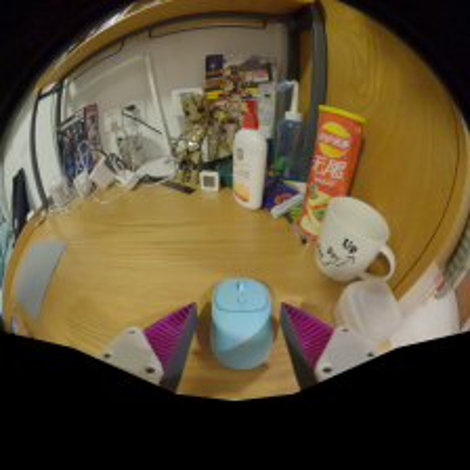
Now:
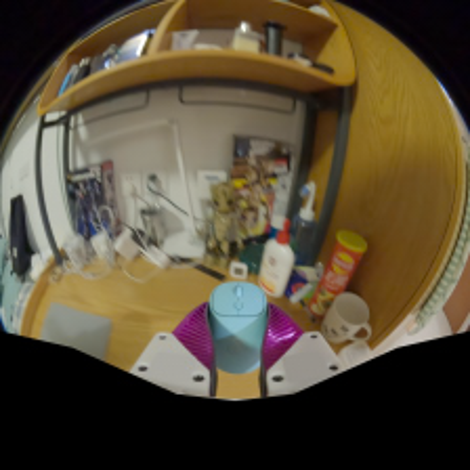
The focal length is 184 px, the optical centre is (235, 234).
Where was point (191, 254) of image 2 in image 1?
[164, 174]
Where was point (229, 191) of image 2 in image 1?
[200, 99]
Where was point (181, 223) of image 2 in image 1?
[159, 147]
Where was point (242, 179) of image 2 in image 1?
[217, 90]
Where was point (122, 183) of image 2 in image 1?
[104, 121]
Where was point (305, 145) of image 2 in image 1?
[289, 61]
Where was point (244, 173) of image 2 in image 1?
[219, 84]
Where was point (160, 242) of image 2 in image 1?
[135, 167]
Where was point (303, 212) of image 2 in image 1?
[288, 115]
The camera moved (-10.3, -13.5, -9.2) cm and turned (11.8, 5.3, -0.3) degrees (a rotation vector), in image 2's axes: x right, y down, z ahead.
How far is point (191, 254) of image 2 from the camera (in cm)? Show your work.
Same point in image 1: (164, 174)
Lens distortion: too large to triangulate
Depth ≈ 55.2 cm
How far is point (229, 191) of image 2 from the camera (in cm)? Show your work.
Same point in image 1: (200, 99)
Lens distortion: too large to triangulate
Depth ≈ 48.8 cm
